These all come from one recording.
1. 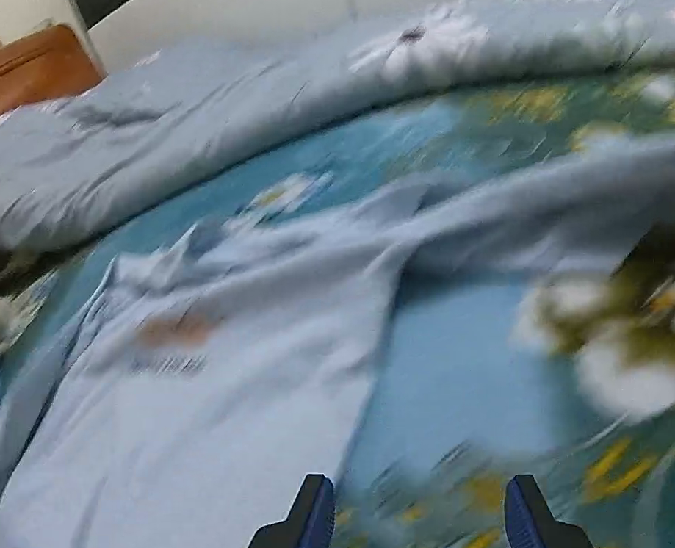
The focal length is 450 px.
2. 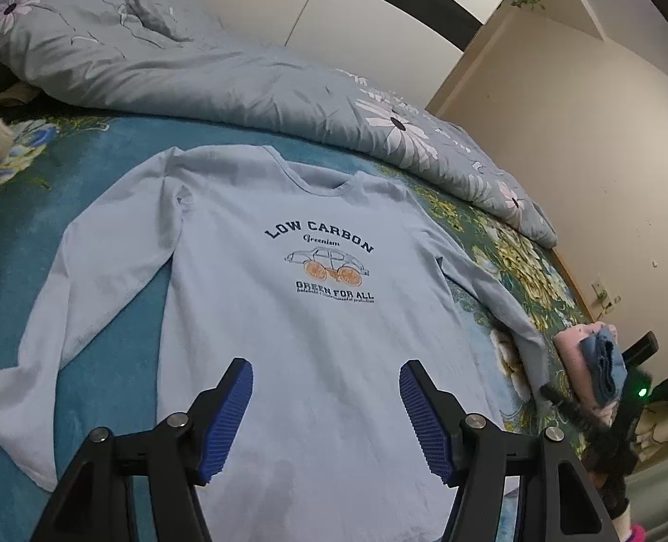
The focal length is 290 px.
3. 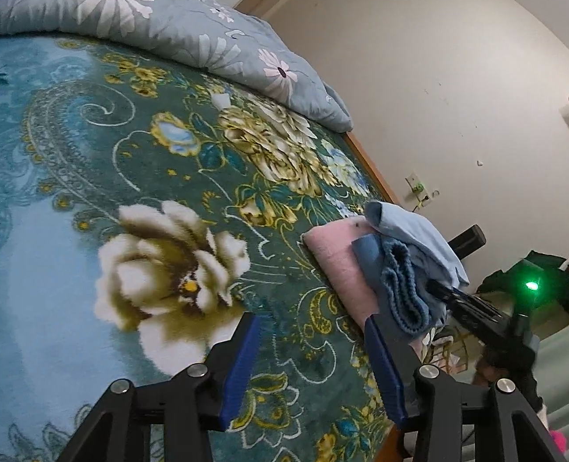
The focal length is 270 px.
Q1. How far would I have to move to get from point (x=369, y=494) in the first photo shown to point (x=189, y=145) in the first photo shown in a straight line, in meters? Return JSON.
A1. {"result_m": 0.596}

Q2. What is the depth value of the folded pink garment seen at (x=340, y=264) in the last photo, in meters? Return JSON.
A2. {"result_m": 0.337}

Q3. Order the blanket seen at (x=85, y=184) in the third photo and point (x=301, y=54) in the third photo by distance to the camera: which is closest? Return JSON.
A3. {"result": "blanket seen at (x=85, y=184) in the third photo"}

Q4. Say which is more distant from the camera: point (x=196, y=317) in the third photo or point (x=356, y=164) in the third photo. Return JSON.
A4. {"result": "point (x=356, y=164) in the third photo"}

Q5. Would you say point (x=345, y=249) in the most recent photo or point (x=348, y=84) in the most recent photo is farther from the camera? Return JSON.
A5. {"result": "point (x=348, y=84) in the most recent photo"}

